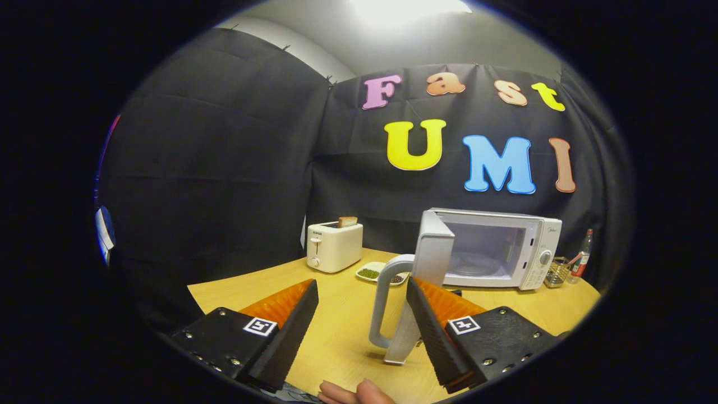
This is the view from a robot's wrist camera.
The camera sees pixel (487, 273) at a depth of 40.0 cm.
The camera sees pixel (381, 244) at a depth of 88.2 cm.
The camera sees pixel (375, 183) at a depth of 89.7 cm.
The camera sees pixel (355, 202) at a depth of 94.2 cm.
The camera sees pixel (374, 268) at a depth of 58.7 cm.
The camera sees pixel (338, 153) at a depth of 98.6 cm.
